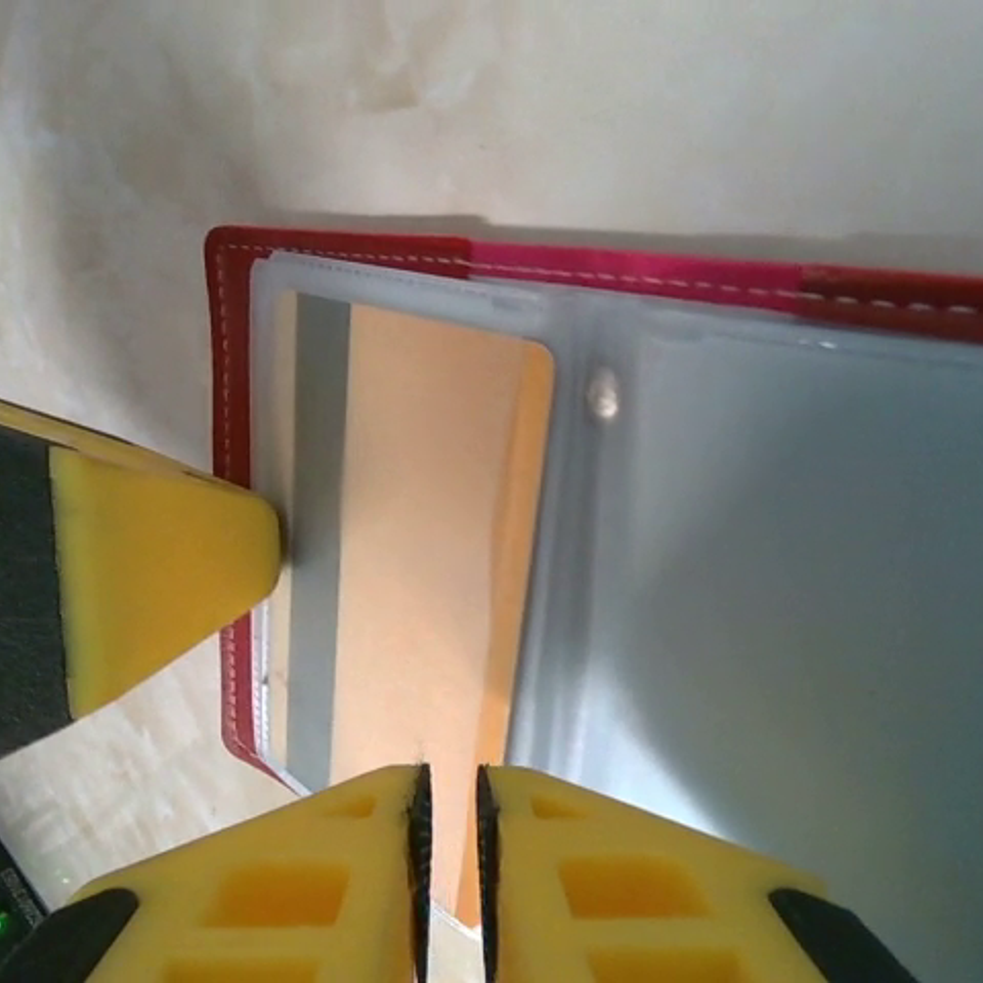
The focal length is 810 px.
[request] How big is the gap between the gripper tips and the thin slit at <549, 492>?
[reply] 4 centimetres.
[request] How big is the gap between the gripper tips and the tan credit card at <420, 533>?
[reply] 4 centimetres.
